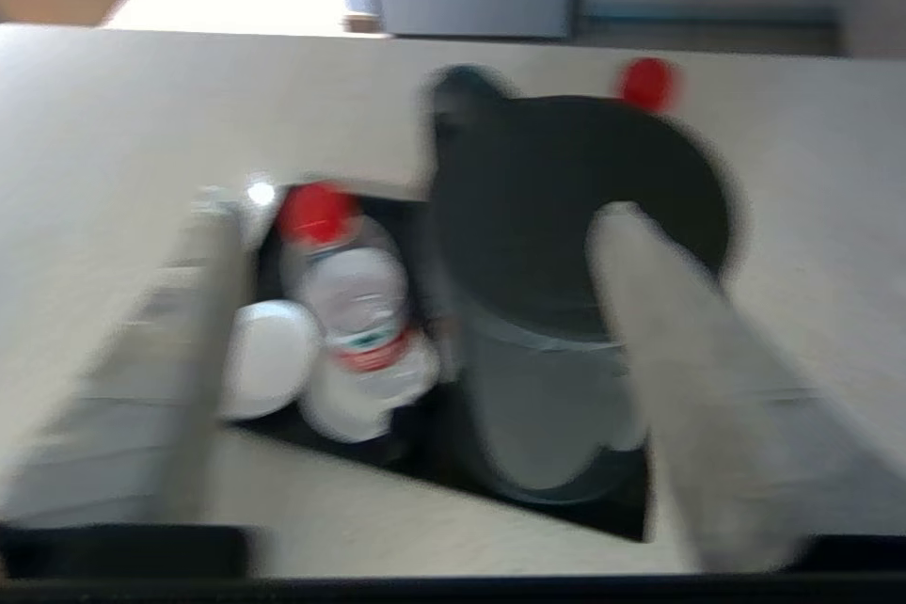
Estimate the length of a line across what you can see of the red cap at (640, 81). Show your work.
Real span ≈ 5.1 cm
Edge pixels: (620, 76), (676, 90)
Span in the image = √((676 − 620)² + (90 − 76)²) = 58 px
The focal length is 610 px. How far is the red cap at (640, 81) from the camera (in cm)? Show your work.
Depth = focal length × real span ÷ span in the image = 610 × 5.1 ÷ 58 = 53.6 cm
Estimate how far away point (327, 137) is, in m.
0.61
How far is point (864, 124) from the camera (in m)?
0.52
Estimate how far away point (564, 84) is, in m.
0.61
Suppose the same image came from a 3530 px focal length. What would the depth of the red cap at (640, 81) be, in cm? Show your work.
Depth = focal length × real span ÷ span in the image = 3530 × 5.1 ÷ 58 = 310.4 cm
